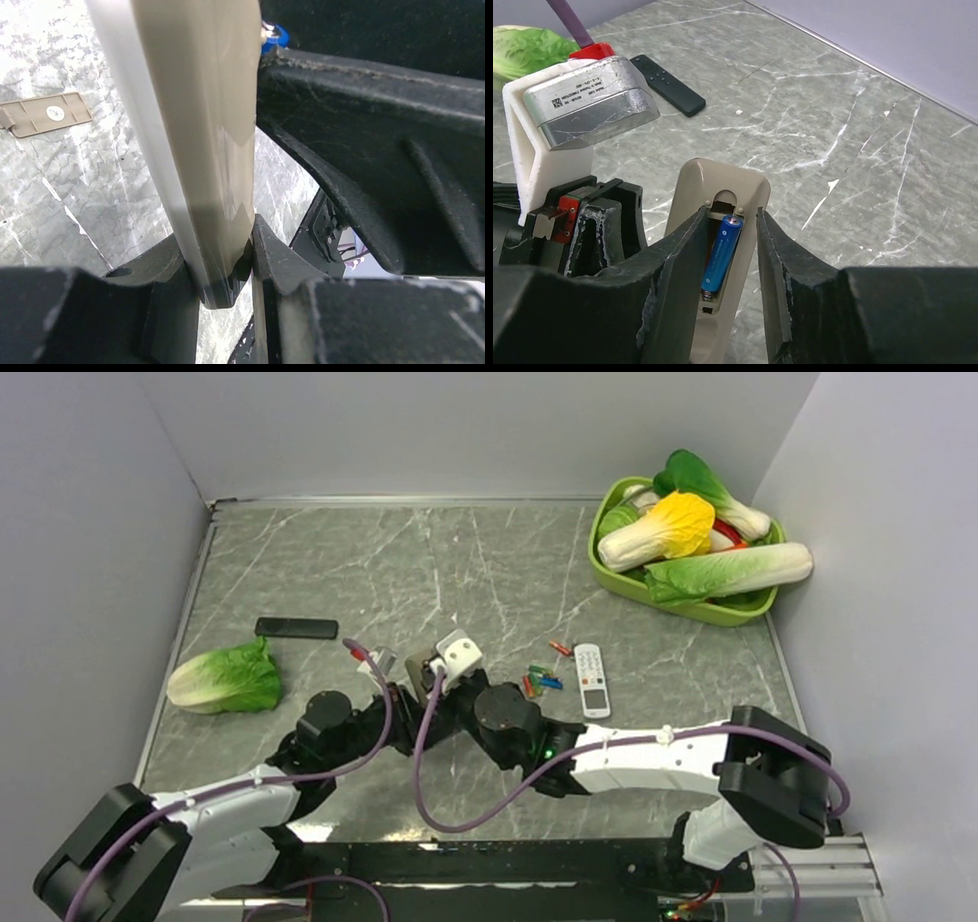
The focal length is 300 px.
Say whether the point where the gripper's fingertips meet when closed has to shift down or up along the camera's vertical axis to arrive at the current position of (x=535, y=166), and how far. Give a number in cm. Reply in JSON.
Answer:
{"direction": "up", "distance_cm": 2.4}

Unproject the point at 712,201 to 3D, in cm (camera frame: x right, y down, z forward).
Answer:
(-1.4, 1.0, 14.9)

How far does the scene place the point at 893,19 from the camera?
1.717ft

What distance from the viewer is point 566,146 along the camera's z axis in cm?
11.4

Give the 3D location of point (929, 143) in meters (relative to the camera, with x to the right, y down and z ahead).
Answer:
(0.302, -0.060, 0.472)

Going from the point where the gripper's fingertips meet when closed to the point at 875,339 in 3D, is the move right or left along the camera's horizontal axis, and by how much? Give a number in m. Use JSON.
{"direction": "right", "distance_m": 0.018}

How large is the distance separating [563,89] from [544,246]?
6.3 centimetres

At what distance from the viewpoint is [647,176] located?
14.79 inches

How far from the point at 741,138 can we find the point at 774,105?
0.305ft

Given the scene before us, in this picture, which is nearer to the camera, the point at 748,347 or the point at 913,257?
the point at 748,347

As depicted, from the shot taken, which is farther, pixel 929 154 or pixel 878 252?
pixel 929 154

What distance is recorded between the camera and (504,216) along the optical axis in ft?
0.452

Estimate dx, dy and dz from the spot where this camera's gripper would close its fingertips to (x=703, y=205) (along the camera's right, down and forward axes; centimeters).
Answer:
(-1.3, -0.6, -0.1)

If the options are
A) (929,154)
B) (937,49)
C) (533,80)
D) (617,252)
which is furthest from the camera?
(937,49)

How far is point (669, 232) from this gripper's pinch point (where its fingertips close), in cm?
3.5

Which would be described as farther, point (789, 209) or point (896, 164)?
point (896, 164)

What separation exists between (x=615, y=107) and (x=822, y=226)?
1.003 ft

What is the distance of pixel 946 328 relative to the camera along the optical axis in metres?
0.029

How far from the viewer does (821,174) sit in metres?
0.411

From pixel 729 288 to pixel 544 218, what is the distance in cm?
9.3

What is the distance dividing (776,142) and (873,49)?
32.0 cm

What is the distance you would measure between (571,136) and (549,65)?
0.307 m

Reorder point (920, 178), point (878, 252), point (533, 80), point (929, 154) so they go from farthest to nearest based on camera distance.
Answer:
point (929, 154) > point (920, 178) > point (878, 252) > point (533, 80)

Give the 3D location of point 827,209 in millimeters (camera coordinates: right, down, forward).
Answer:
(111, 37, 381)

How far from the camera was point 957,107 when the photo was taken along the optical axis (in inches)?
20.97

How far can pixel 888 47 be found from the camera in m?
0.556

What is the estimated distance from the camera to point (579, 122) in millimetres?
109
